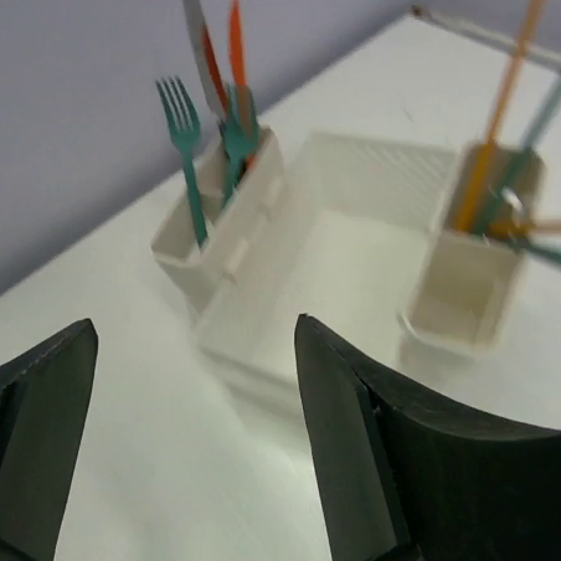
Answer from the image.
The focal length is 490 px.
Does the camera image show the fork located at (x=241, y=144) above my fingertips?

yes

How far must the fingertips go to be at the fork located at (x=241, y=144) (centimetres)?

22.4

